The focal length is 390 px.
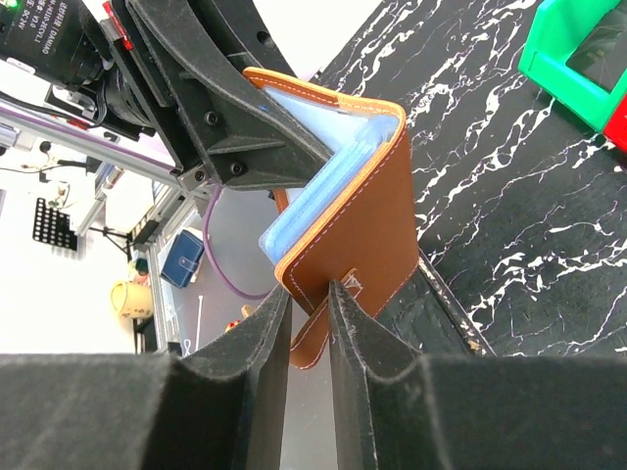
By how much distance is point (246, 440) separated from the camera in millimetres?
60

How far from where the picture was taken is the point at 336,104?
150 mm

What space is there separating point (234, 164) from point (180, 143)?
3.2cm

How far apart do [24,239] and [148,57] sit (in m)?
2.74

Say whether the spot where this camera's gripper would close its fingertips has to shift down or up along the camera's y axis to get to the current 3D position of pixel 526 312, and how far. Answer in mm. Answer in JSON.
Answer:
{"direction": "down", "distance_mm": 53}

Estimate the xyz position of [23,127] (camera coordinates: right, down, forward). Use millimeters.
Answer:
(-478, -183, 624)

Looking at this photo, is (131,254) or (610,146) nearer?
(610,146)

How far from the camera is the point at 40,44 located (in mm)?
205

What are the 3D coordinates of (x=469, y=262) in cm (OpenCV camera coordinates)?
(17.3, 2.7, 42.5)

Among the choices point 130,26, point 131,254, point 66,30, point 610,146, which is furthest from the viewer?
point 131,254

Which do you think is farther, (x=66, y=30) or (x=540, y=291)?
(x=540, y=291)

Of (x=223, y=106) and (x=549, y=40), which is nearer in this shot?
(x=223, y=106)

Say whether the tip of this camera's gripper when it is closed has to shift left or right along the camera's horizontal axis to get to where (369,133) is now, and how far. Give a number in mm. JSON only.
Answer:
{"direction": "right", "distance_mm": 22}

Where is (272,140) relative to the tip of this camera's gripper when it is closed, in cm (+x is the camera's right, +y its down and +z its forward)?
(-1.8, -6.6, 3.2)

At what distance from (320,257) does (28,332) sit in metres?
2.49

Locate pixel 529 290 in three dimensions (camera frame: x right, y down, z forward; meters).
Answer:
(0.213, 0.051, 0.377)

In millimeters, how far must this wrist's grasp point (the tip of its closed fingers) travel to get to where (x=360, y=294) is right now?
34

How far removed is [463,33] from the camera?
0.51 metres

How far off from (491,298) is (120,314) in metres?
2.42

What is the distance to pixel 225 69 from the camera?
0.563 ft

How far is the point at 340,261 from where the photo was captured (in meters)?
0.15

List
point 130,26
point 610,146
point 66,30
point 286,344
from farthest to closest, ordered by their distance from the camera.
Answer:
point 610,146 > point 66,30 > point 130,26 > point 286,344

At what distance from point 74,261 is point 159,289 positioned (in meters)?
1.99

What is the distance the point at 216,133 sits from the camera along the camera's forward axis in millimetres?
200

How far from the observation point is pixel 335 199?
0.439 ft

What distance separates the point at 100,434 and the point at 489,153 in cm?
48.3

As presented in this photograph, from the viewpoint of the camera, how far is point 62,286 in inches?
91.65
